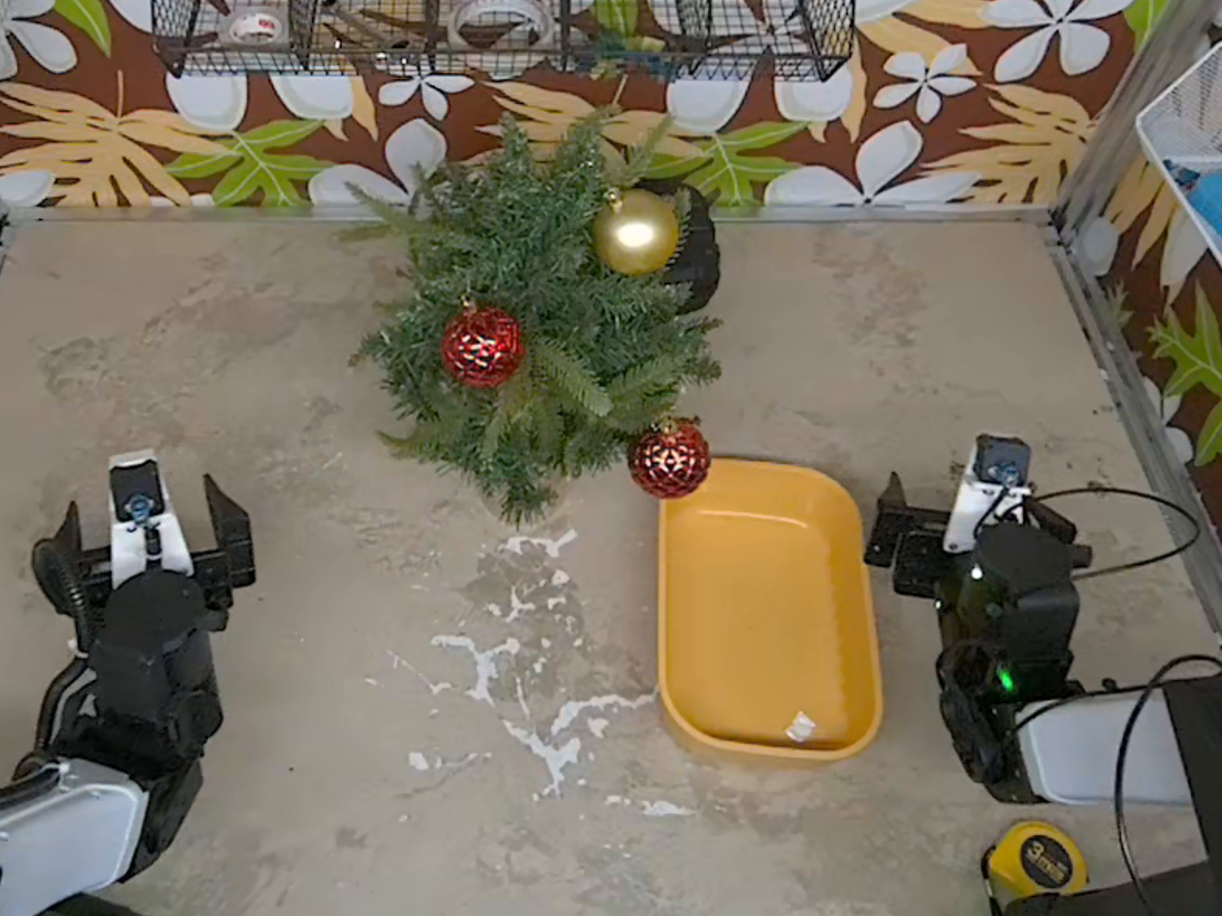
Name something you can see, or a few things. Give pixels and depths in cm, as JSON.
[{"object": "yellow tape measure", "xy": [1031, 856], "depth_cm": 80.3}]
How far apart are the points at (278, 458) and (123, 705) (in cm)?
39.0
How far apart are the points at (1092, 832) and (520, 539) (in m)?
0.478
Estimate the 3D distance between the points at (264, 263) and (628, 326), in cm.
51.4
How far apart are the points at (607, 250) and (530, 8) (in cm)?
33.6
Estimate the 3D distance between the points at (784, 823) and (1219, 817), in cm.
39.8
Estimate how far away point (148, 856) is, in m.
0.662
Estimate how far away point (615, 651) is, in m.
0.925
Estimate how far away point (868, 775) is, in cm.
86.1
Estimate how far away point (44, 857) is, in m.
0.547
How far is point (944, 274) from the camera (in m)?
1.195
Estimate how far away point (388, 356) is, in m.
0.811
